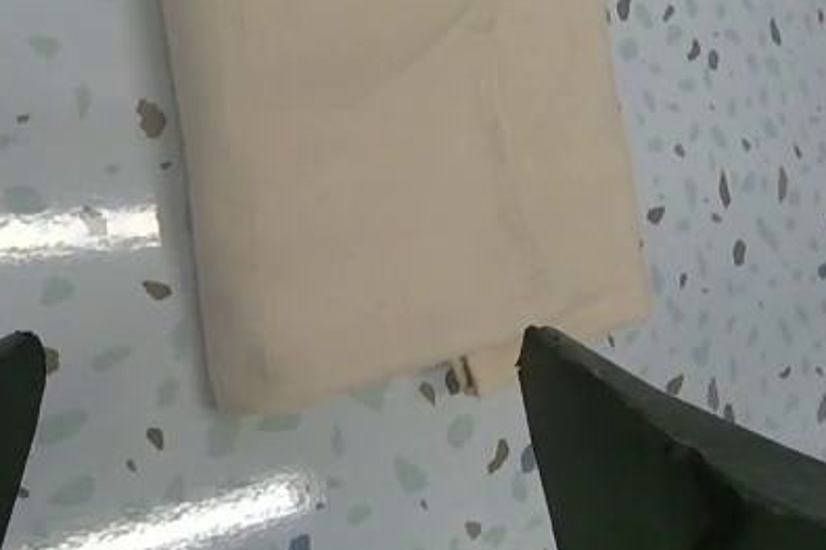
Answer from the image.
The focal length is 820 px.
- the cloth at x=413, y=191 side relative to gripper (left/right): right
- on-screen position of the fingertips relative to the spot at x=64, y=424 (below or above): above
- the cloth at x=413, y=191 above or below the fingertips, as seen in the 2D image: above
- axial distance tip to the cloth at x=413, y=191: 16 centimetres
